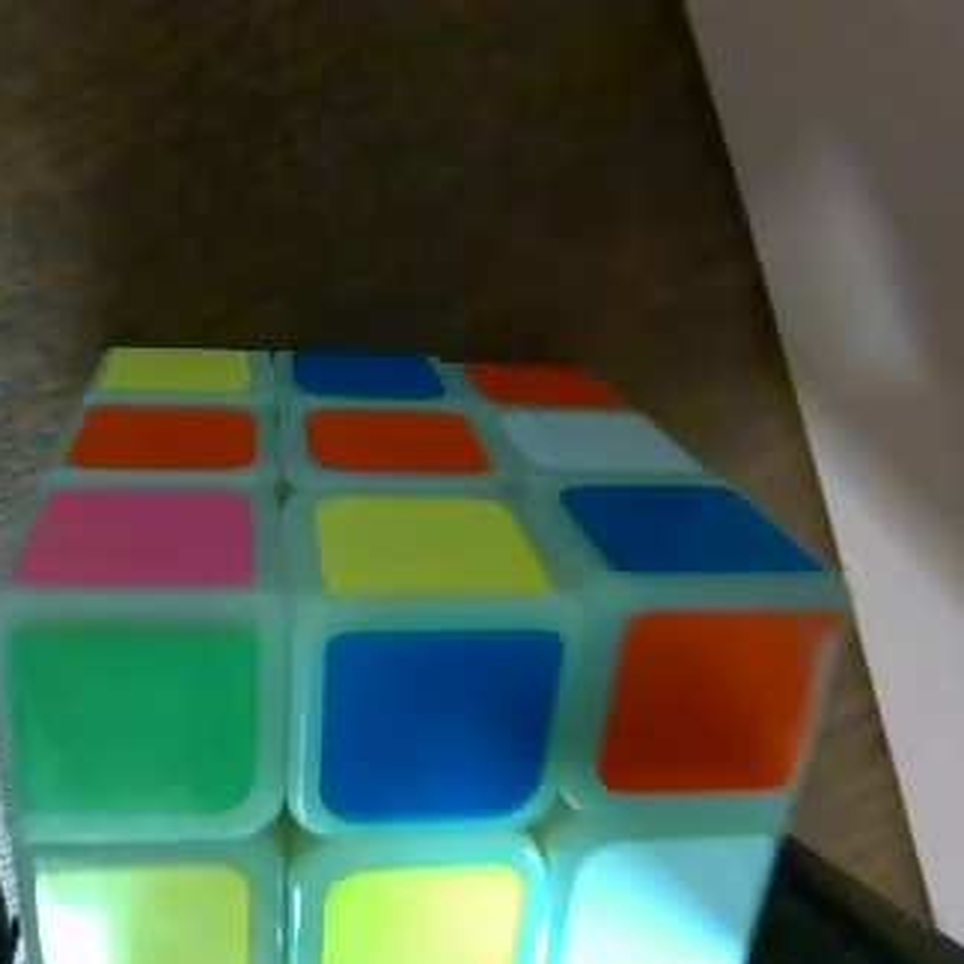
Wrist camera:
left-right and up-down from the gripper's centerline to the colour cube @ <412, 644>	Right 0.004 m, then up 0.039 m.
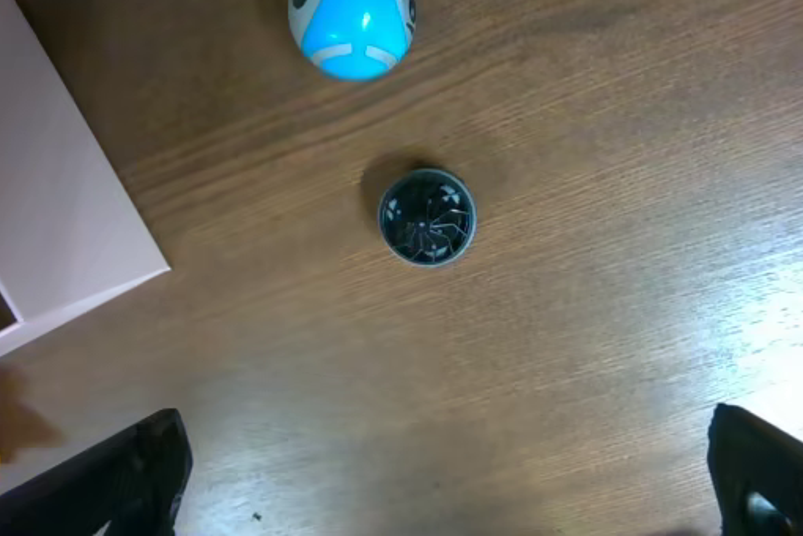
left-right and up-down from the gripper's centerline to the blue rounded toy	Left 0.038 m, then up 0.077 m.
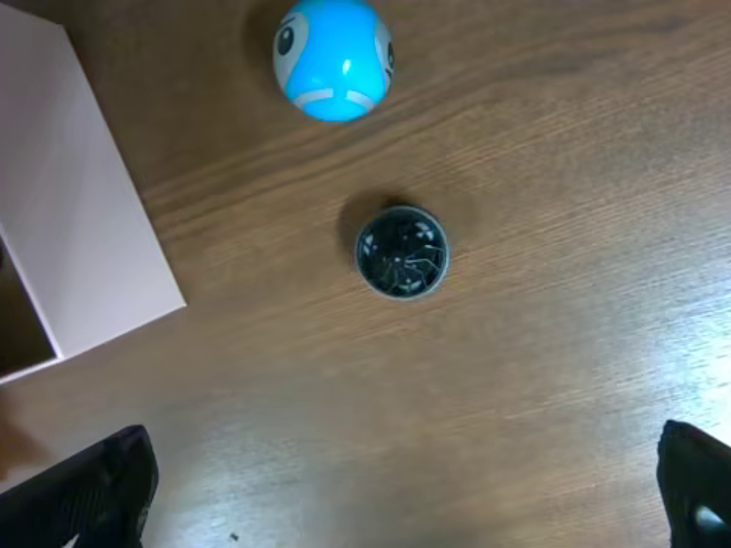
left-right and up-down from the gripper's centerline to the blue rounded toy	Left 0.029 m, then up 0.071 m.
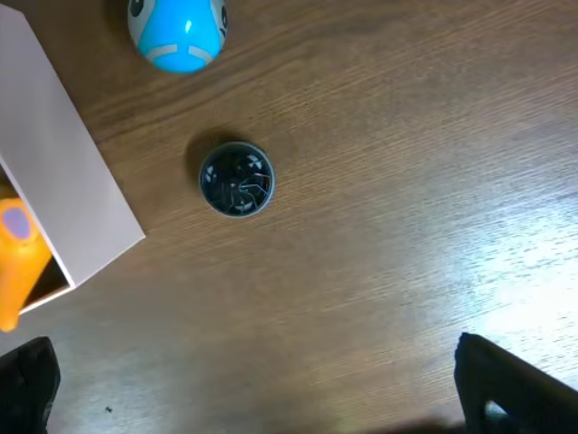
left-right and up-down from the gripper's centerline to the blue rounded toy	Left 0.039 m, then up 0.076 m.
